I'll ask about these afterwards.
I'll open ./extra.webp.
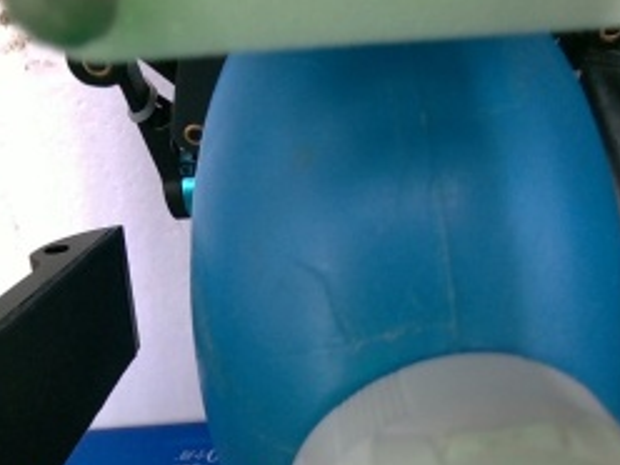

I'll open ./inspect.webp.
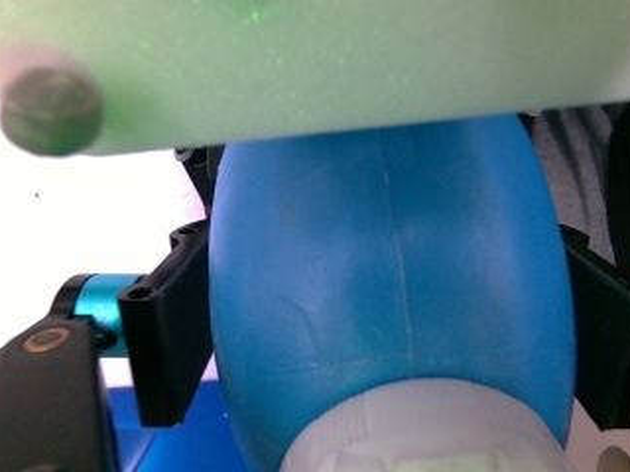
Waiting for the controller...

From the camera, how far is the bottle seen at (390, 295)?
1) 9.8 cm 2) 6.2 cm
2
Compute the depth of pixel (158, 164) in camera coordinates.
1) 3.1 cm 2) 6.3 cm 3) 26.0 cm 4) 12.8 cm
3
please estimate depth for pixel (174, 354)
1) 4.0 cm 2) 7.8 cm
2
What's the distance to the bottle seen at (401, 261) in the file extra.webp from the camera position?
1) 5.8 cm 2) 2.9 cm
1
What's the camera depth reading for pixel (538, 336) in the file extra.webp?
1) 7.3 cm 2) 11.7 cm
1
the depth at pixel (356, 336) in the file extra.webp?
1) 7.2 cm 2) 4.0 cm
1
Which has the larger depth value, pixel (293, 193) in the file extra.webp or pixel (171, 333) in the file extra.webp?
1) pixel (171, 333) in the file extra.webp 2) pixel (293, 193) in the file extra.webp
1
